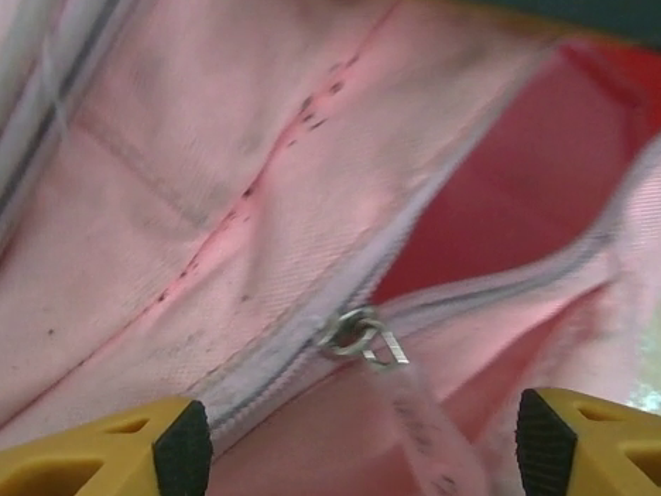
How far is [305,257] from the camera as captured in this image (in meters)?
0.102

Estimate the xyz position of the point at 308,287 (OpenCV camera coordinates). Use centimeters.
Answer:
(-0.4, 0.7, 10.3)

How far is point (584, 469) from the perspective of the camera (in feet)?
0.226

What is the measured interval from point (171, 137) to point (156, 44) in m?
0.017

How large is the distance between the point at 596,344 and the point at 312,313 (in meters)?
0.067

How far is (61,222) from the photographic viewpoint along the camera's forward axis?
11.3cm

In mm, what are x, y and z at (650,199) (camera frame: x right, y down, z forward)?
(77, -11, 128)

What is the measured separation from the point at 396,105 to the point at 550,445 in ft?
0.197

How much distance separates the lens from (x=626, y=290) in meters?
0.126

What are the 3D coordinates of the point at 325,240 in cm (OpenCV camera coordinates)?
(-0.1, -0.1, 10.1)

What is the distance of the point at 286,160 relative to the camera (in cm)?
10.5

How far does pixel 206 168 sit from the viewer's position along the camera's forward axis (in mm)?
105

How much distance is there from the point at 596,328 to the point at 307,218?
7.2 cm

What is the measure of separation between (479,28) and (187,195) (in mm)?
62

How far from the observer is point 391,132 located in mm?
97

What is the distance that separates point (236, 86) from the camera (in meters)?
0.101

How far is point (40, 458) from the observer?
0.074 metres

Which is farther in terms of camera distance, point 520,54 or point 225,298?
point 225,298

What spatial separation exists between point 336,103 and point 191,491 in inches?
2.75
